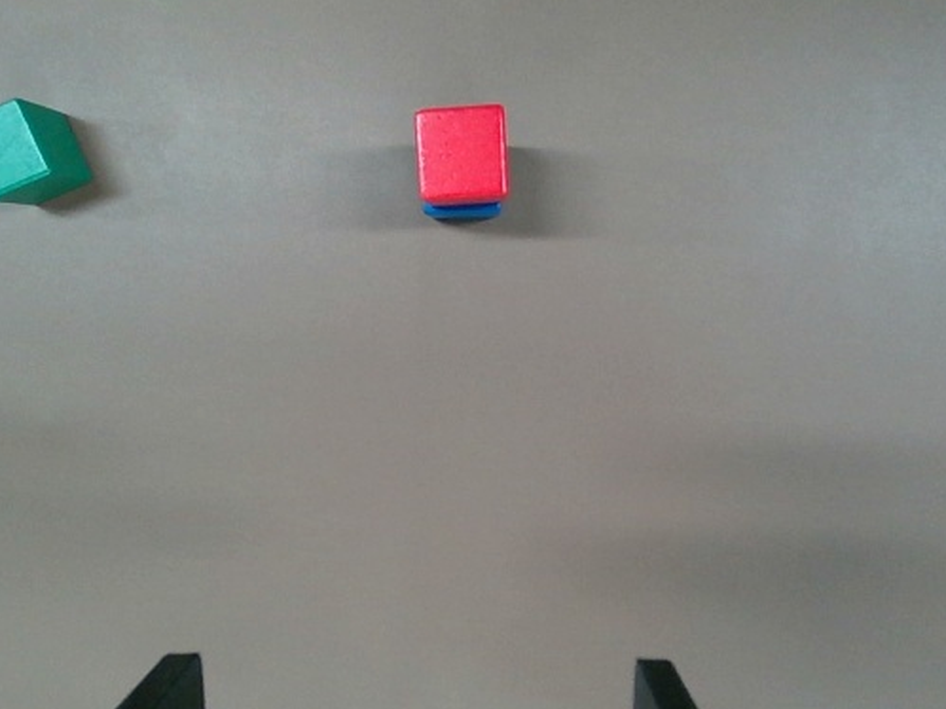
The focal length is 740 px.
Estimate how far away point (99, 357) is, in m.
0.534
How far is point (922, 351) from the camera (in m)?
0.509
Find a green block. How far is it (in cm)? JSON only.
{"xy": [21, 150], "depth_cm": 45.6}
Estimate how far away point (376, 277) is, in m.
0.514
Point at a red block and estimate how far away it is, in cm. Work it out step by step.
Position in the image: (459, 141)
Opposite edges: (459, 108), (465, 204)
Apparent span = sqrt((465 - 459)^2 + (204 - 108)^2) = 96 px
Physical span: about 5.2 cm
Depth = focal length * physical span / apparent span = 740 * 5.2 / 96 = 40.1 cm
